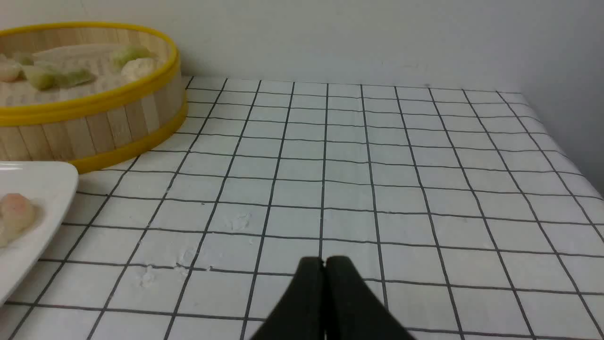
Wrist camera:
> How far do you reckon the plate at x=52, y=183 is from the point at x=403, y=252?
Approximately 28.4 cm
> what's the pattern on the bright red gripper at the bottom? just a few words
the gripper is black, not red
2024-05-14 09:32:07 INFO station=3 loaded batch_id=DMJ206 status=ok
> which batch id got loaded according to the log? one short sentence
the batch id loaded was DMJ206.
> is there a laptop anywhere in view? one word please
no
> How far from the camera would you say the point at x=458, y=253 is?
Approximately 33.0 cm
> depth of the plate at x=52, y=183
Approximately 34.7 cm
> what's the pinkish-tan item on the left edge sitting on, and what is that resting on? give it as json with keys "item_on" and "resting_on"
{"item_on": "white plate", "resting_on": "white tiled surface"}
> how far away is the steamer basket at x=94, y=127 from the camera in this shot
Approximately 36.7 cm
